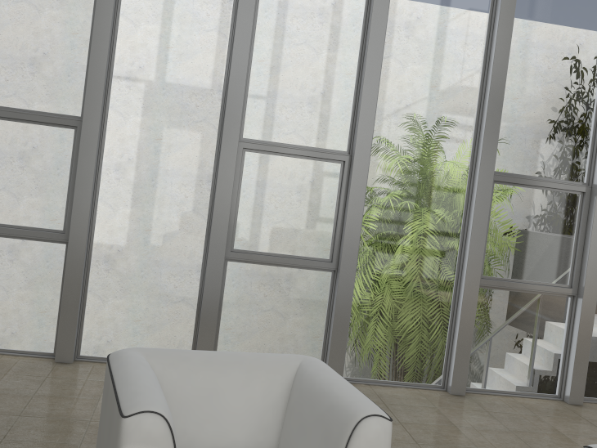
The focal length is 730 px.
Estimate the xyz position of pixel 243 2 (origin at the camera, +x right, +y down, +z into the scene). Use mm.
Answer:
(-369, -1480, 4811)

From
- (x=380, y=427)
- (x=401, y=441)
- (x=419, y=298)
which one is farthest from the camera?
(x=419, y=298)

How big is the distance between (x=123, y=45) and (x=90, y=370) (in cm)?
215

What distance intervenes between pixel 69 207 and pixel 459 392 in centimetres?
301

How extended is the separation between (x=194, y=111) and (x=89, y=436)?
7.43ft

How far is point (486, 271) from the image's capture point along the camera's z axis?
5.31 metres

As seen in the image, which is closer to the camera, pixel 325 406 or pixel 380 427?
pixel 380 427

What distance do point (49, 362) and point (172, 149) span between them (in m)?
1.62

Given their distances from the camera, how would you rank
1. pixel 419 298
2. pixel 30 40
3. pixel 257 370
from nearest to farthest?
1. pixel 257 370
2. pixel 30 40
3. pixel 419 298

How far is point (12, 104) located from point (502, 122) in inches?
134

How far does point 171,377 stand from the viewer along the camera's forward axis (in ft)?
8.31

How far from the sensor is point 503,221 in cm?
531

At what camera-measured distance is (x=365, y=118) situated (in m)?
4.99

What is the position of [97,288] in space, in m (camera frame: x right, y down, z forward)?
(-1.36, 0.44, 4.92)

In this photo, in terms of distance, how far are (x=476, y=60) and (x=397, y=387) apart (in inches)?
95.4

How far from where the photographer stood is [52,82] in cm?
478

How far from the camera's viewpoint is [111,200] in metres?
4.89

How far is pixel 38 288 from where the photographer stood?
4865 mm

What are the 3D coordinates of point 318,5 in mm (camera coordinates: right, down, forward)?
(139, -1521, 4999)

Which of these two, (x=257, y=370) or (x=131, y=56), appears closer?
(x=257, y=370)

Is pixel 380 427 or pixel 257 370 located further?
pixel 257 370

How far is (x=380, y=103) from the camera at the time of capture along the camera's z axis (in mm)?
5111

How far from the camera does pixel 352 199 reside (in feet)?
16.5
